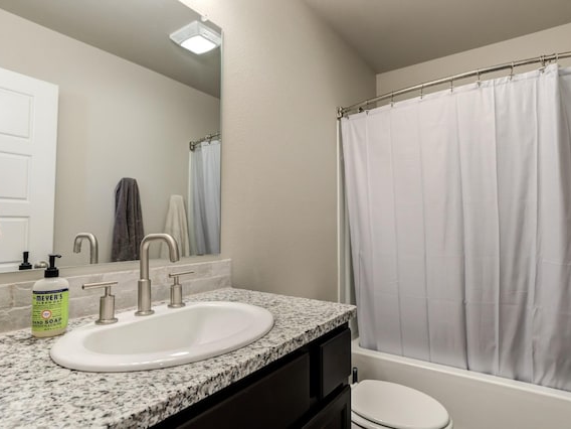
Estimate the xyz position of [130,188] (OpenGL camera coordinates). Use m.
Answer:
(-0.48, 0.08, -1.01)

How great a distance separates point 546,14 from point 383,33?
95 centimetres

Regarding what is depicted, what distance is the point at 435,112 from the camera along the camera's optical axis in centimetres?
175

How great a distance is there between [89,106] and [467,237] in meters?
1.70

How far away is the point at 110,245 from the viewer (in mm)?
950

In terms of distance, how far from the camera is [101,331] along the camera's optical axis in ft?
2.42

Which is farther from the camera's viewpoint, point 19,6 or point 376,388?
point 376,388

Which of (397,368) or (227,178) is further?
(397,368)

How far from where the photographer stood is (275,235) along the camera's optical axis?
5.04 feet

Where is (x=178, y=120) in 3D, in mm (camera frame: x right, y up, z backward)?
(-381, 336, -1168)

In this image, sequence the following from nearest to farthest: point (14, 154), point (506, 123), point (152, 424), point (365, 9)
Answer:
1. point (152, 424)
2. point (14, 154)
3. point (506, 123)
4. point (365, 9)

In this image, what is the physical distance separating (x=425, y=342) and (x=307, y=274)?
766mm

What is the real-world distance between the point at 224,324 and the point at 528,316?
1451 mm

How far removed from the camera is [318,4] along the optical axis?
1859mm

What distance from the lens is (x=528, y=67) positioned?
2107 millimetres

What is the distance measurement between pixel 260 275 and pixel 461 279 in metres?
1.06

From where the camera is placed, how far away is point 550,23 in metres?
2.02

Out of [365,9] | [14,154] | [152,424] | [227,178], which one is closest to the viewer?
[152,424]

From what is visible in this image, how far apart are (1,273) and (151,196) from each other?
0.42 meters

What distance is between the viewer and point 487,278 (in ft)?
5.25

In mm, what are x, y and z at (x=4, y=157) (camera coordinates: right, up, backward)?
(-654, 132, -771)

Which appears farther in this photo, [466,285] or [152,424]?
[466,285]

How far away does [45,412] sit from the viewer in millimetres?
424
